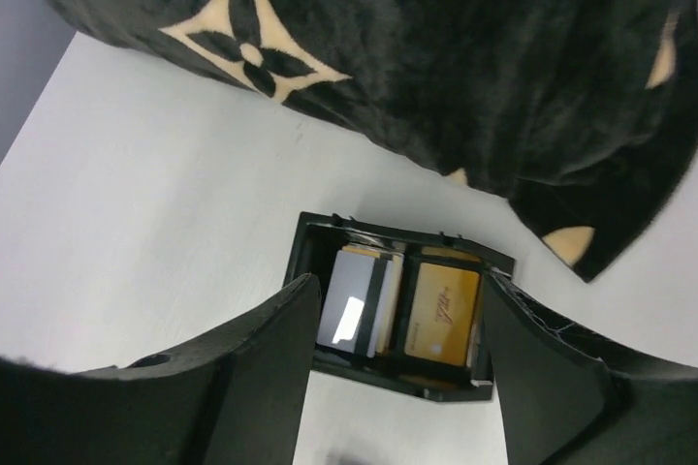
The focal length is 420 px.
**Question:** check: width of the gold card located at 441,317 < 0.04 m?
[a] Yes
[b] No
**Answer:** b

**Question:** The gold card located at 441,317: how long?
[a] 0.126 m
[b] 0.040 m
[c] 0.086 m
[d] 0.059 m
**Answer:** c

